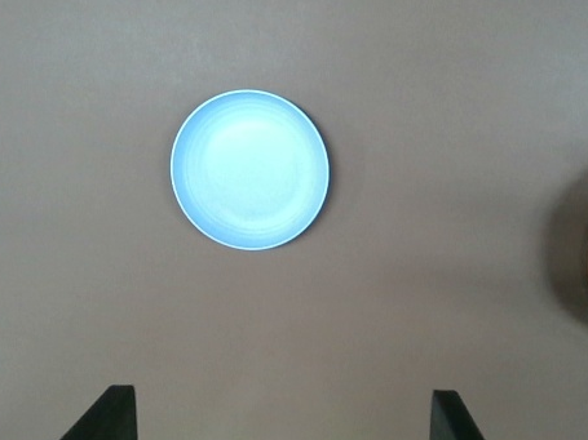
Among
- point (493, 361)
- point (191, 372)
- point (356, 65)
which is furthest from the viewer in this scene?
point (191, 372)

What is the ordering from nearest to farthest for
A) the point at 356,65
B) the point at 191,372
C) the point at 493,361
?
1. the point at 356,65
2. the point at 493,361
3. the point at 191,372

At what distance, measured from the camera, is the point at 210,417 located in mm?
722

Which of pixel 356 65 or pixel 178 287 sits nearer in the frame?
pixel 356 65

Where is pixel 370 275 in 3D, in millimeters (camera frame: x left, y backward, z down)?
(-101, -654, 73)

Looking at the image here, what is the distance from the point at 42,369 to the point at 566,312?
0.737 metres

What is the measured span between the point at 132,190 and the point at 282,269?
22.3 cm

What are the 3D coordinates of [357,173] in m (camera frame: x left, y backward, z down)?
(-0.080, -0.630, -0.058)

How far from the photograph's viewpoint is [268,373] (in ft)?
2.289

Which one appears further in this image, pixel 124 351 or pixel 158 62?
pixel 124 351

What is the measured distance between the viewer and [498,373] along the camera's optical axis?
2.167ft

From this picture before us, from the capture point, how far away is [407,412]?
2.250 ft

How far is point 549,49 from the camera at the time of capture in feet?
1.889

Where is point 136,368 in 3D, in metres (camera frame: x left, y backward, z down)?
(0.225, -0.719, 0.213)

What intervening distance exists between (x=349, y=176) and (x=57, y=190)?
38.8cm

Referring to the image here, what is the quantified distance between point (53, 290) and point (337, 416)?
0.436 meters

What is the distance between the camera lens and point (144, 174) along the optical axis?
2.171 ft

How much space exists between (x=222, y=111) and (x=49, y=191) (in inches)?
10.36

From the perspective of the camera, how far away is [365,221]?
2.102 ft

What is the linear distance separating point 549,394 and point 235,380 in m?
0.432

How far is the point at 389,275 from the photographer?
2.135 feet

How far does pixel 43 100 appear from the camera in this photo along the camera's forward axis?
25.86 inches

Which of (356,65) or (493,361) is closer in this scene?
(356,65)
